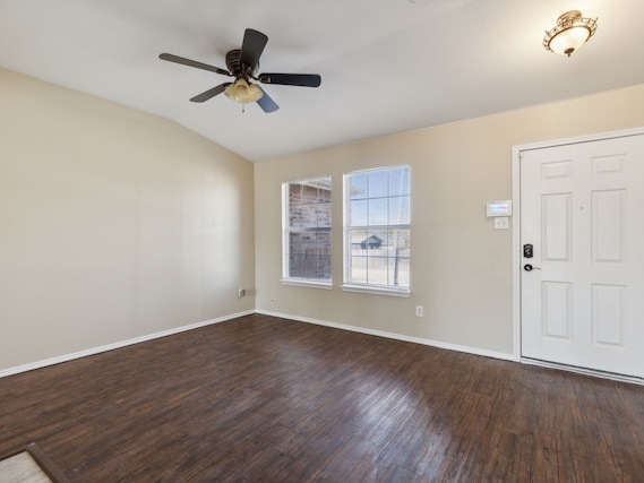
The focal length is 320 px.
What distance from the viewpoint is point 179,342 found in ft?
12.5

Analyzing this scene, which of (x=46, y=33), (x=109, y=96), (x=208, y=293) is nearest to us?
(x=46, y=33)

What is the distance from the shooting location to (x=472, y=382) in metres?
2.81

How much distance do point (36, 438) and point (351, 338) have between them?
300 centimetres

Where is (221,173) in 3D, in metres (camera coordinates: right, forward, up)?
(-1.55, 4.75, 1.03)

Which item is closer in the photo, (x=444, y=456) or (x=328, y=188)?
(x=444, y=456)

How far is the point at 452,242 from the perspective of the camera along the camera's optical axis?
3.61 m

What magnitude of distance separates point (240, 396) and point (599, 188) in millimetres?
3605

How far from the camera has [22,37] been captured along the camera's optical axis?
238 cm

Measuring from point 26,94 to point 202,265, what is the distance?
2.61 meters

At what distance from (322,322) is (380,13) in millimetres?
3683

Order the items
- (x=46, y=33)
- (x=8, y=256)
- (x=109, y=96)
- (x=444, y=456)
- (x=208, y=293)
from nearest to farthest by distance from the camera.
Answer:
1. (x=444, y=456)
2. (x=46, y=33)
3. (x=8, y=256)
4. (x=109, y=96)
5. (x=208, y=293)

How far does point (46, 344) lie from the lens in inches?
119

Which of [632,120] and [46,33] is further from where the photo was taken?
[632,120]

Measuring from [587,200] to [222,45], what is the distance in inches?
136

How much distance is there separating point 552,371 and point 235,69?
3.85m

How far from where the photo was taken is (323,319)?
15.1 ft

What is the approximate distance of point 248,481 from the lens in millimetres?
1644

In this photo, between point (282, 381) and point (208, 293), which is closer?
point (282, 381)

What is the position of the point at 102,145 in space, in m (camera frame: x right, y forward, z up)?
(-2.47, 3.43, 1.08)

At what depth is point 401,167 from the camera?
3961mm

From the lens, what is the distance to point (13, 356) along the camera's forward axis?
2833 millimetres

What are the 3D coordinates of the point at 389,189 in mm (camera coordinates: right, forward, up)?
(853, 4084, 663)
